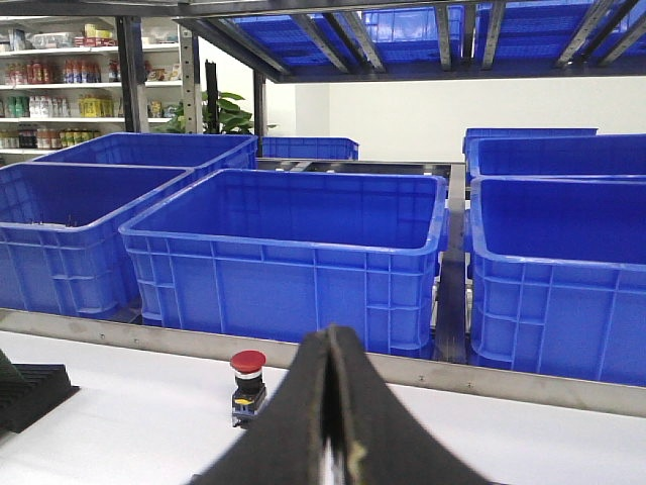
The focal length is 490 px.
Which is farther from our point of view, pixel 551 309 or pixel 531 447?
pixel 551 309

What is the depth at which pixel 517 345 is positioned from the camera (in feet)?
1.87

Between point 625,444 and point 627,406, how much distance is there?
0.187 ft

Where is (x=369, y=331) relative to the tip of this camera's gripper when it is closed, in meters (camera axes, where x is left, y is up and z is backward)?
(-0.053, -0.093, -0.501)

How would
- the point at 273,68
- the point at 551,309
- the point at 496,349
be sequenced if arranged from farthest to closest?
the point at 273,68, the point at 496,349, the point at 551,309

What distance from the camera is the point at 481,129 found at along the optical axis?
1634mm

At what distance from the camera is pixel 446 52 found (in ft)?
5.64

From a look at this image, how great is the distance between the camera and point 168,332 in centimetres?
70.0

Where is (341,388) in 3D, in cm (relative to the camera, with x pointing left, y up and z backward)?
(-0.3, -2.8, -8.8)

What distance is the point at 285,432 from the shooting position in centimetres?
7.4

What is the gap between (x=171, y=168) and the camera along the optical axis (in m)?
0.97

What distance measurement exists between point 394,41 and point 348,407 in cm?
173.5

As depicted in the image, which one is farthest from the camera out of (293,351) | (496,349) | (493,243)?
(493,243)

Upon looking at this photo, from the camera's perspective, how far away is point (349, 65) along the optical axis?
1962 mm

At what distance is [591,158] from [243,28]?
3.884 feet

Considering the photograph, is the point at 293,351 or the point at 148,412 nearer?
the point at 148,412

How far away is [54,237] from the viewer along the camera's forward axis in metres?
0.71

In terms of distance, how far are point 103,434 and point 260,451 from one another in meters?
0.54

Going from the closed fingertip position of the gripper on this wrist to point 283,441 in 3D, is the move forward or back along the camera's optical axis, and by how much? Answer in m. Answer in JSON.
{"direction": "back", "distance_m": 0.045}

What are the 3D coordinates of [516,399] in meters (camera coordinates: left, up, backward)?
(-0.220, -0.195, -0.579)

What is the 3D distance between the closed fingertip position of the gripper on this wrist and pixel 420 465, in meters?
0.05

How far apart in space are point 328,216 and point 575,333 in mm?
455

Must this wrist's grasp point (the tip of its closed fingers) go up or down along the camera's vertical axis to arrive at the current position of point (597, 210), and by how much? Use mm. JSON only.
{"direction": "up", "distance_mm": 64}

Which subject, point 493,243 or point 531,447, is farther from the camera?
point 493,243

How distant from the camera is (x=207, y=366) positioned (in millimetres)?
660

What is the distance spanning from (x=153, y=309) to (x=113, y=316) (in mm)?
82

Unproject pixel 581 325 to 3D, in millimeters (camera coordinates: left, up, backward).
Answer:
(-276, -101, -539)
